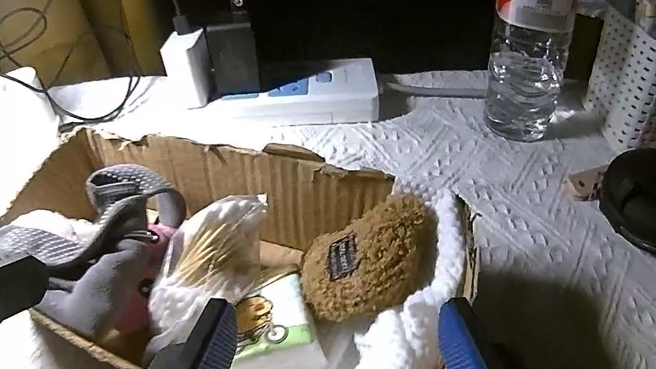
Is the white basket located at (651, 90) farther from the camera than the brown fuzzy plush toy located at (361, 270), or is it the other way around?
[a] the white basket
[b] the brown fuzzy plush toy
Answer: a
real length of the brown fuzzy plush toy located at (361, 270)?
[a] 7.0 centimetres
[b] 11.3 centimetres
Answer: a
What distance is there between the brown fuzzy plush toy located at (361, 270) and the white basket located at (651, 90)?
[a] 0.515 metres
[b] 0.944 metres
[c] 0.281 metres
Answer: c
